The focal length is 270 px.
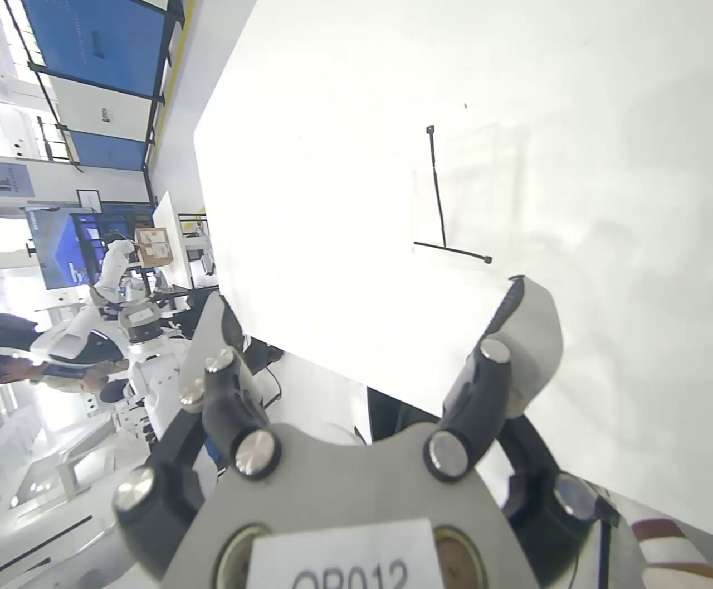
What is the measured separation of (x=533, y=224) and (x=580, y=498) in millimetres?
169

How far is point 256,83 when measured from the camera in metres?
0.41

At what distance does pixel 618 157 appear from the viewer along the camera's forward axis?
14.7 cm

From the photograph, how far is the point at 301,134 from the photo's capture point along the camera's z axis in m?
0.35

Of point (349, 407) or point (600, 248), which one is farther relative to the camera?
point (349, 407)

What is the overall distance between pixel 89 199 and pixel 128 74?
2.08 meters

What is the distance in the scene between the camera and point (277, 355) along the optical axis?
2.23m

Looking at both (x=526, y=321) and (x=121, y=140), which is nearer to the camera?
(x=526, y=321)

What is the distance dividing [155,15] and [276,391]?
3369 millimetres

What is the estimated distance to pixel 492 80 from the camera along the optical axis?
183mm

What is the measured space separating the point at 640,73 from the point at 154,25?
3275 mm

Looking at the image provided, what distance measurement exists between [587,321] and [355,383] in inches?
32.86

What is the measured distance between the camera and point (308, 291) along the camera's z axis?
1.351 feet

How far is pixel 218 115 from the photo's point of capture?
1.791ft

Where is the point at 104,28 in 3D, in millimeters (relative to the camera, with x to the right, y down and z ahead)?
(-2051, -2036, 1919)

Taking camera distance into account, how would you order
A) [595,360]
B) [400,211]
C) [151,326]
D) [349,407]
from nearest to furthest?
[595,360] → [400,211] → [151,326] → [349,407]

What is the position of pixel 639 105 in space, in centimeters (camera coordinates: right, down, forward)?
(15.5, -9.9, 13.7)

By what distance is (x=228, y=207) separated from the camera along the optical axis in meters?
0.60

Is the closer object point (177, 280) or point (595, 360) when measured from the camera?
point (595, 360)

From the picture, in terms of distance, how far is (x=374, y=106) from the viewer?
0.26 metres

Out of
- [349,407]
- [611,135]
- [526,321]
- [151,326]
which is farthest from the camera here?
[349,407]

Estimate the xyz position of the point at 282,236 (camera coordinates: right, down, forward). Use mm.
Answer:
(-135, -82, 441)

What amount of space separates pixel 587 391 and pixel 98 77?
3.99 metres
